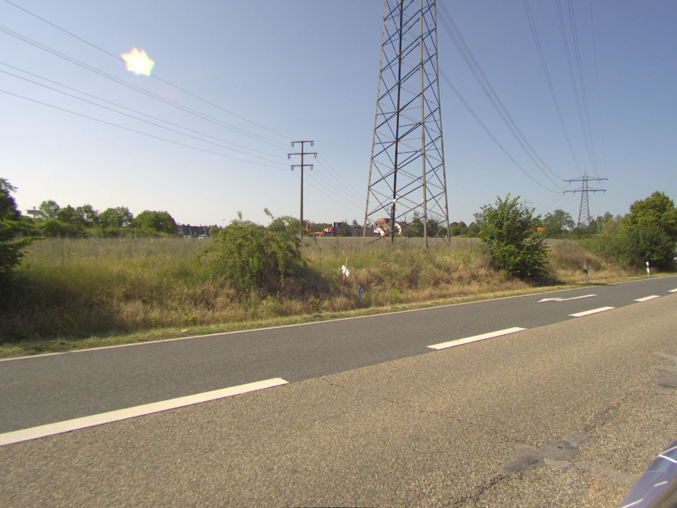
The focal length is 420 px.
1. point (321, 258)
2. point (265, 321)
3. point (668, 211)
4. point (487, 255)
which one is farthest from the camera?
point (668, 211)

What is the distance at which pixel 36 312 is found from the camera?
843 cm

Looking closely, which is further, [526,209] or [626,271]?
[626,271]

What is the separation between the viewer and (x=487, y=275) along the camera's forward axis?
21.1 metres

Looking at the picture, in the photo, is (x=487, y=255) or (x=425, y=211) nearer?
(x=487, y=255)

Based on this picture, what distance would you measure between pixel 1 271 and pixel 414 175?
126ft

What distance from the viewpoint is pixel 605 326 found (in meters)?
9.12

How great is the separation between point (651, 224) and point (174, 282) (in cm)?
4455

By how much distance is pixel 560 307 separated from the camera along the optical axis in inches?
495

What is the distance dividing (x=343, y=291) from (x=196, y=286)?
16.0ft

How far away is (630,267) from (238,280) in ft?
118

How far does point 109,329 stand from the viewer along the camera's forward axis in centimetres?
889

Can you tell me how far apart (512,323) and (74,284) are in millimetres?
10112

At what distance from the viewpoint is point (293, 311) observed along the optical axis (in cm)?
1197

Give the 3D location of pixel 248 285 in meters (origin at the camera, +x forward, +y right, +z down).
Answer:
(12.59, -2.70, 0.90)

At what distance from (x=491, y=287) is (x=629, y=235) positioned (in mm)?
31573

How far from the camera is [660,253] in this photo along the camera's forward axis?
38802 millimetres

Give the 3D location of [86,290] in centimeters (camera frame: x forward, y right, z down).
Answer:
(971, -586, 80)

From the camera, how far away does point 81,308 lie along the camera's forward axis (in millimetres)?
9299

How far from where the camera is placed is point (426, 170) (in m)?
36.9

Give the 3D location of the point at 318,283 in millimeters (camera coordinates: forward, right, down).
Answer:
(14243, -665, 954)

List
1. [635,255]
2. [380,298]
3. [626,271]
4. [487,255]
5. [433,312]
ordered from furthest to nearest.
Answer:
[635,255] > [626,271] > [487,255] > [380,298] > [433,312]

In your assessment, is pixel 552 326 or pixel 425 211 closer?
pixel 552 326
